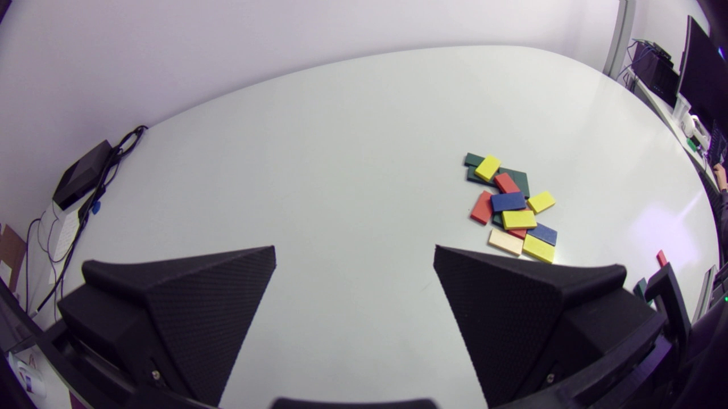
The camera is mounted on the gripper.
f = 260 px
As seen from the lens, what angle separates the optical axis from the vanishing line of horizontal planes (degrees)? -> 54°
